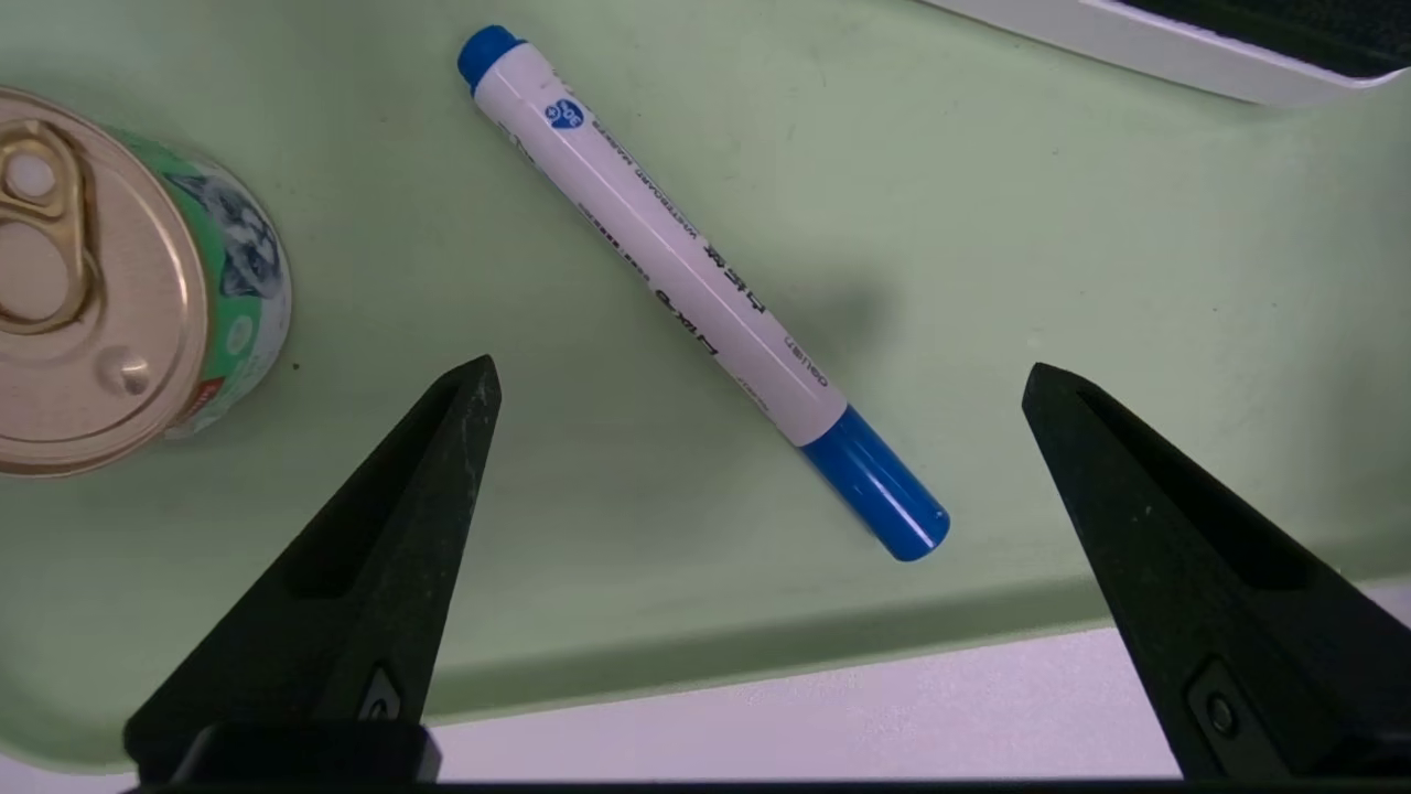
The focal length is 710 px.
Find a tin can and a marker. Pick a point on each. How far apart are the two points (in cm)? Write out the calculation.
Tin can: at (100, 288), depth: about 12.4 cm
Marker: at (661, 243), depth: about 14.5 cm
Offset in the image plane: about 9.8 cm
Depth offset = 14.5 - 12.4 = 2.1 cm
Straight-line distance = sqrt(offset in the image plane^2 + depth offset^2) = sqrt(9.8^2 + 2.1^2) = 10.0 cm
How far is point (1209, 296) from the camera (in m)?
0.170
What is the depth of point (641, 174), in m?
0.146
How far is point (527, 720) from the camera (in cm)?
18.3
